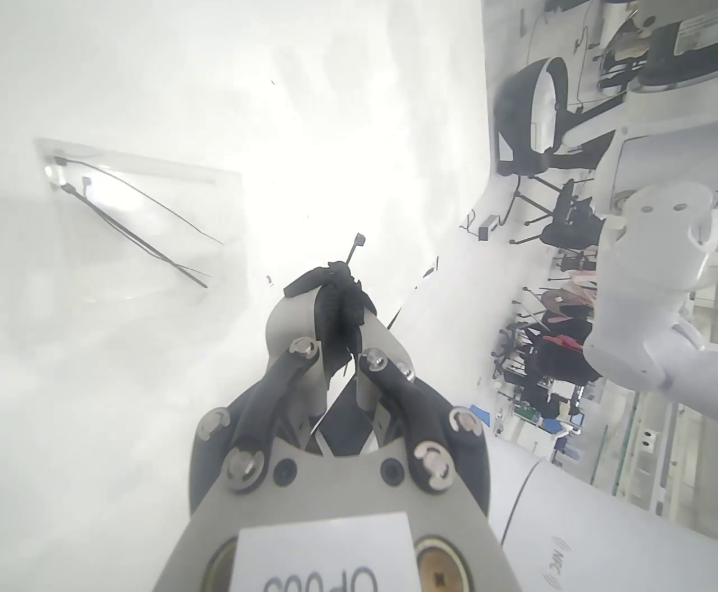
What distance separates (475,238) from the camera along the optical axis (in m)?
2.17

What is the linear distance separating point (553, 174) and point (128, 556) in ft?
12.59

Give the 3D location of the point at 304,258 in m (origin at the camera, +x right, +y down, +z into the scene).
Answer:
(-0.045, -0.039, 0.273)

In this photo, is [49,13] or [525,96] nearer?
[49,13]

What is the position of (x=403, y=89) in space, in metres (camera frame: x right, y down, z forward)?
(0.074, -0.258, 0.316)

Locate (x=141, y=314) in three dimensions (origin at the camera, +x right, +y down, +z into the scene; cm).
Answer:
(-15.3, 1.6, 18.8)

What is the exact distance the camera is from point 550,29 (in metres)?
2.06

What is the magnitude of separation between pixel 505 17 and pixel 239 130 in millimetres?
2472

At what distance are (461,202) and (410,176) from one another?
0.18m

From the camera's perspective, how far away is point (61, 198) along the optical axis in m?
0.15

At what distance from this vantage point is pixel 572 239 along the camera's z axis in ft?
8.02

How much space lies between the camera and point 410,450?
6.4cm

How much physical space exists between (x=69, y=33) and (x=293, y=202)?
0.16 metres

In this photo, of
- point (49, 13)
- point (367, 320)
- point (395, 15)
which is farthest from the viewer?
point (395, 15)

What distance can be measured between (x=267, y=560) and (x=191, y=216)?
213 mm

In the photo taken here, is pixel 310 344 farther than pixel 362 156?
No

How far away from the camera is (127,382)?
192mm

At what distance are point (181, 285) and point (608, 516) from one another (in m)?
0.47

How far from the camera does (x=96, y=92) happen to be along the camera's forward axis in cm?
15.0

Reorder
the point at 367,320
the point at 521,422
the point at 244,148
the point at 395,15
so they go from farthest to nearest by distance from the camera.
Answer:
the point at 521,422, the point at 395,15, the point at 244,148, the point at 367,320

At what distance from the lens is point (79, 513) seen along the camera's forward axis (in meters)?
0.19

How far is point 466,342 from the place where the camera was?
8.805ft

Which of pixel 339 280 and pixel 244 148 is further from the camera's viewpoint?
pixel 244 148
